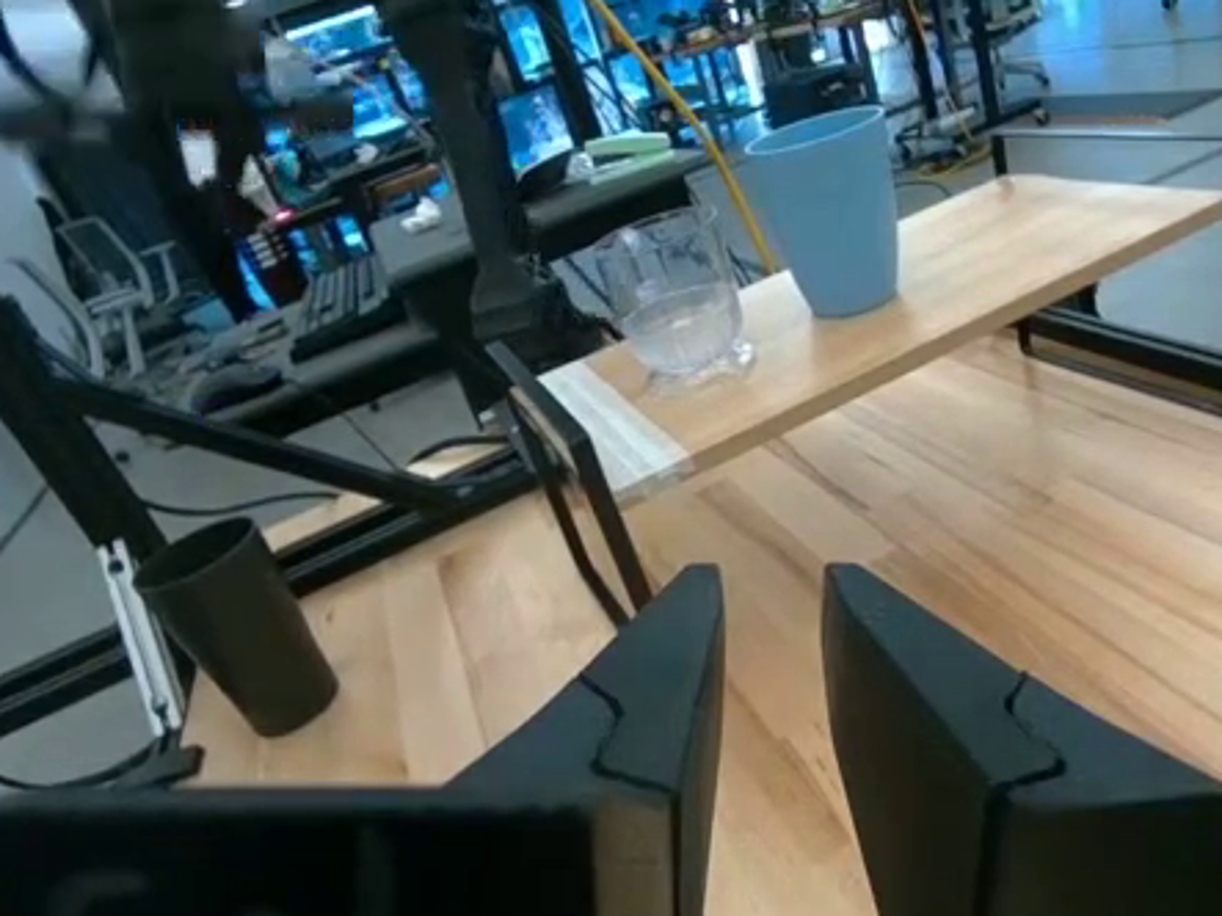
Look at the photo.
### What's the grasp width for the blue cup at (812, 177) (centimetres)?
Something like 7.2 centimetres.

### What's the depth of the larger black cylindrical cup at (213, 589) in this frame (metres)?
The camera is 0.528 metres from the larger black cylindrical cup at (213, 589).

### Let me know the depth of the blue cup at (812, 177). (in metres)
0.479 metres or so.

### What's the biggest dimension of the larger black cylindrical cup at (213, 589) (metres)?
That's around 0.143 metres.

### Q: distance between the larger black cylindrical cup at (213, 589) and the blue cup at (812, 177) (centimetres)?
It comes to 42.0 centimetres.

